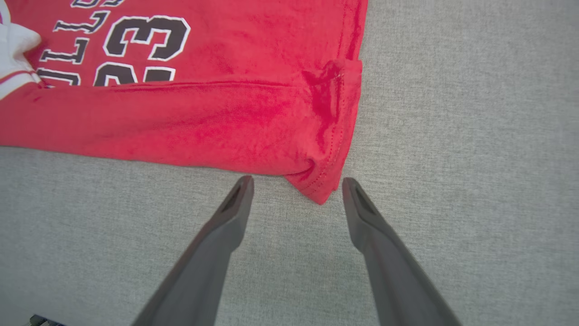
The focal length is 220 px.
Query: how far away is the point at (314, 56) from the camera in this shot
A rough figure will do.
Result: 165 millimetres
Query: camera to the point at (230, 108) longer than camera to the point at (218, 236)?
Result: yes
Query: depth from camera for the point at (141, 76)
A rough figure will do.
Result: 181 millimetres
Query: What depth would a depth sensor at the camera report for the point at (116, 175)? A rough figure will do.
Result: 176 millimetres
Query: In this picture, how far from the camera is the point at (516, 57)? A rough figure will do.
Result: 156 millimetres
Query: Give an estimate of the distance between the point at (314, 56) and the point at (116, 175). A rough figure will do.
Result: 183 millimetres
